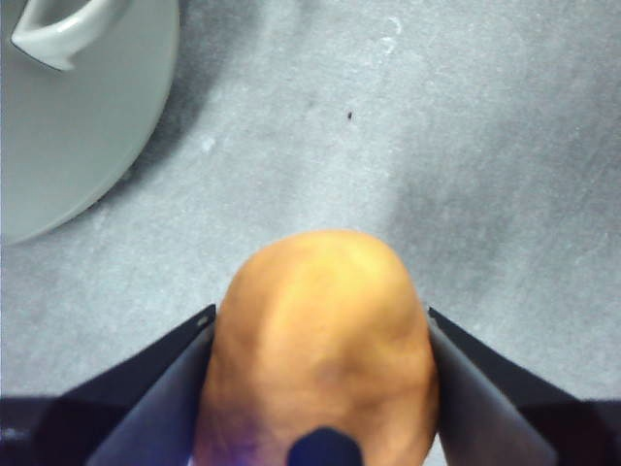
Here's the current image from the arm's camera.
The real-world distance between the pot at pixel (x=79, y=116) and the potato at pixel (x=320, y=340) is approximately 16.3 centimetres.
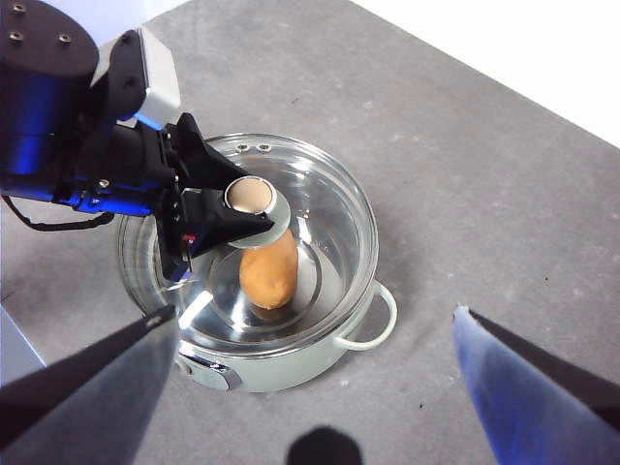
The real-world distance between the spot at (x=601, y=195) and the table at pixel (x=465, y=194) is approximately 19.8 centimetres.
